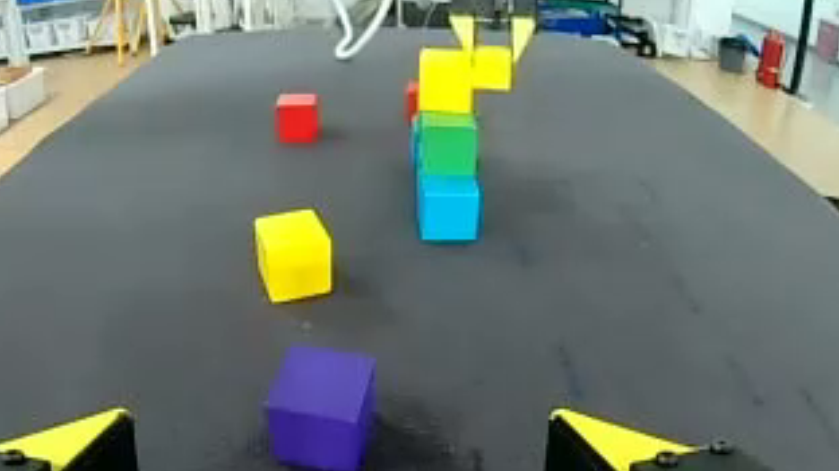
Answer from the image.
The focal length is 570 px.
[request] To wedge a folded napkin into the gap between the yellow cube located at (294, 246) and the blue cube located at (447, 200), which side of the blue cube located at (447, 200) should it go against, from the camera's view: right or left?
[reply] left
[request] Going to the yellow cube located at (294, 246) after the blue cube located at (447, 200), would the gripper head left or right?
[reply] left
[request] To make the purple cube located at (324, 388) as far from the camera as the blue cube located at (447, 200), which way would the purple cube located at (324, 388) need to move, away from the camera or toward the camera?
[reply] away from the camera
[request] If rows were numbered upward starting from the bottom edge, which of the purple cube located at (324, 388) or the yellow cube located at (294, 246) would be in a higher-numbered row?
[reply] the yellow cube
[request] If the lens is focused on the blue cube located at (447, 200), should I tell the photographer to turn the focus farther or nearer to sharpen the purple cube located at (324, 388)?
[reply] nearer
[request] Which piece, left or right, would the red cube located at (299, 111) land in if the picture were sliced top to bottom at a point between the green cube located at (447, 133) and the red cube located at (299, 111)?
[reply] left
